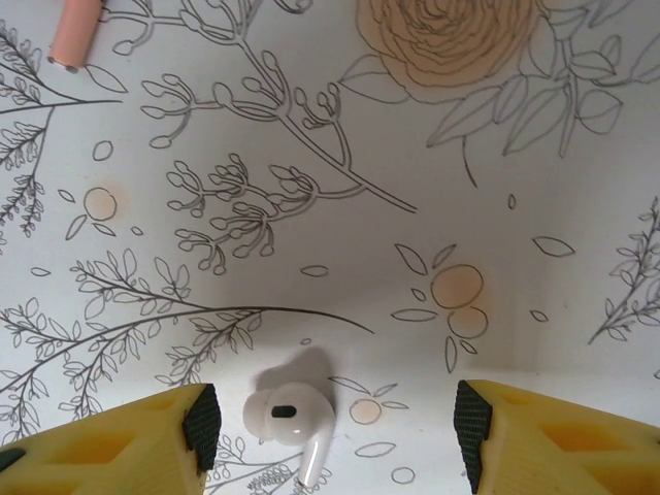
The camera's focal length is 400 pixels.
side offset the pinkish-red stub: left by 6.0 cm
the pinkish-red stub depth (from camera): 9.1 cm
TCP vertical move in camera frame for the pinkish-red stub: up
